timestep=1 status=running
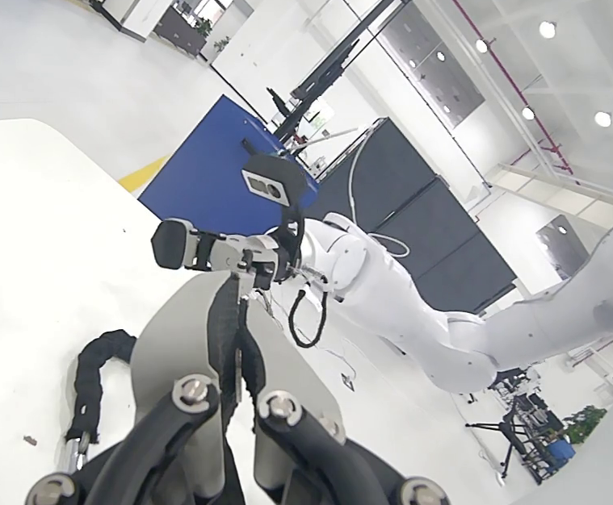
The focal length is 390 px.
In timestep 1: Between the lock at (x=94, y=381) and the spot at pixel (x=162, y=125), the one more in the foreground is the lock at (x=94, y=381).
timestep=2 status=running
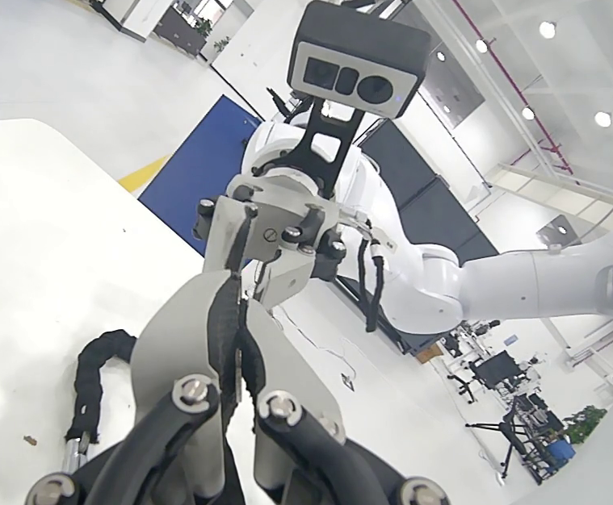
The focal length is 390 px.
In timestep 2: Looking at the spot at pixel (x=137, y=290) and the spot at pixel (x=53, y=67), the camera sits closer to the spot at pixel (x=137, y=290).
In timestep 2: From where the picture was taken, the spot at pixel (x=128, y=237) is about 57 centimetres away.
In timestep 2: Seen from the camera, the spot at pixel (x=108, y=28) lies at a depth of 519 centimetres.
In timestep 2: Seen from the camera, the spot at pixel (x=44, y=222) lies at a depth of 44 centimetres.
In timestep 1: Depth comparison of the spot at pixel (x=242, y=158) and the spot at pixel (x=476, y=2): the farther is the spot at pixel (x=476, y=2).
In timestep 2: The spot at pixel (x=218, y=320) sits 11 centimetres from the camera.
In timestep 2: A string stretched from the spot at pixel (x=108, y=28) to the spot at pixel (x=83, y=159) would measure 586 centimetres.
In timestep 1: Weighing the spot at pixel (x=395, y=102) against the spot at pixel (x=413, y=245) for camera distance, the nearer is the spot at pixel (x=413, y=245).
